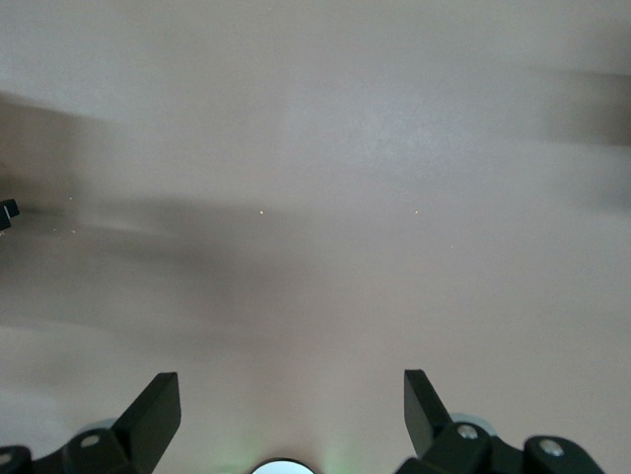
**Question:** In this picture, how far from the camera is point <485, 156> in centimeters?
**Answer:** 58.5 centimeters.

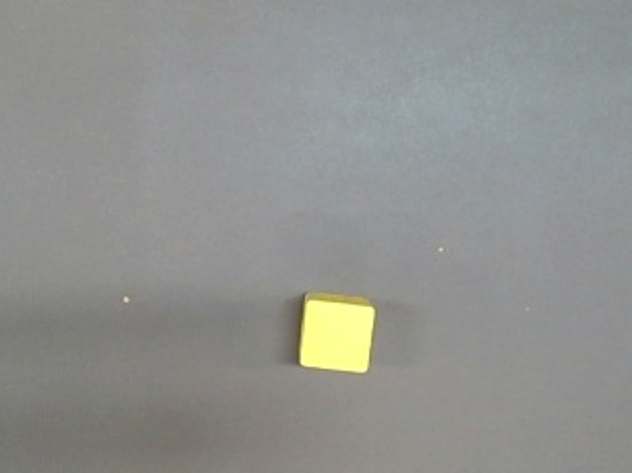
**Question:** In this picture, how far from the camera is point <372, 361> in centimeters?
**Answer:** 61.3 centimeters.

